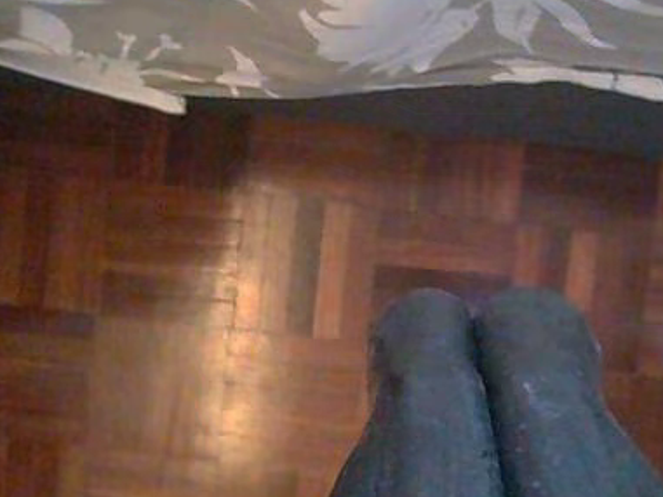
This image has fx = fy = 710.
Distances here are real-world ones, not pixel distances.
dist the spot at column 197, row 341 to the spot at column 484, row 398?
The distance of the spot at column 197, row 341 from the spot at column 484, row 398 is about 621 millimeters.
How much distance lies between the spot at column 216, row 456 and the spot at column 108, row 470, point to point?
The straight-line distance between the spot at column 216, row 456 and the spot at column 108, row 470 is 103 millimeters.
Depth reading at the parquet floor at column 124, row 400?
From the lens, the parquet floor at column 124, row 400 is about 678 millimeters away.
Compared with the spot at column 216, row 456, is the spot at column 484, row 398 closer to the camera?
Yes.
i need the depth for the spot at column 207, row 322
Seen from the camera, the spot at column 207, row 322 lies at a depth of 667 millimeters.
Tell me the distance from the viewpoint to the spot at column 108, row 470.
From the lens, the spot at column 108, row 470 is about 683 millimeters away.
